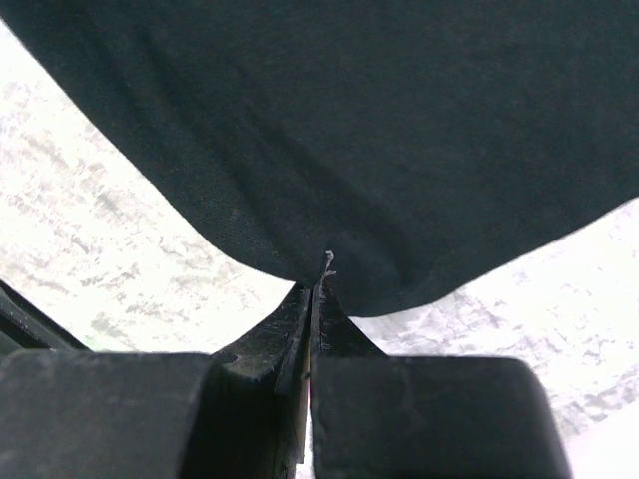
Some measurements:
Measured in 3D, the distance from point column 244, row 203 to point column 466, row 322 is 0.14 meters.
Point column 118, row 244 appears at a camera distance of 0.20 meters.
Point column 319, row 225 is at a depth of 0.20 meters.
